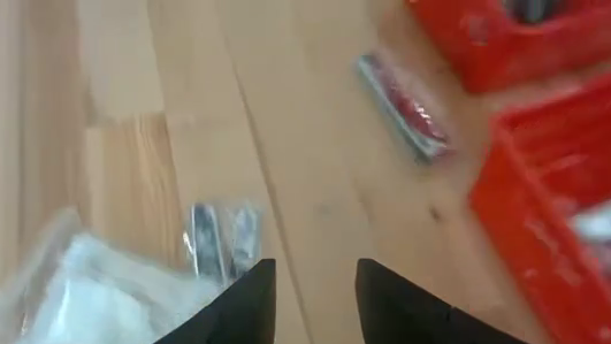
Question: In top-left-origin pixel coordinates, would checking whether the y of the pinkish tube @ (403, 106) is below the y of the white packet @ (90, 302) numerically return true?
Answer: yes

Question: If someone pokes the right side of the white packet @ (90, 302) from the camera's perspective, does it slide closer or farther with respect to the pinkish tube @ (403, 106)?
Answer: farther

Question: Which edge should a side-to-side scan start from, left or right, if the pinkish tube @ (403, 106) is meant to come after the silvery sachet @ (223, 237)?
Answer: left

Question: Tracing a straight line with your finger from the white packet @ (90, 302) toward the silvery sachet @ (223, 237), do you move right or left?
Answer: right

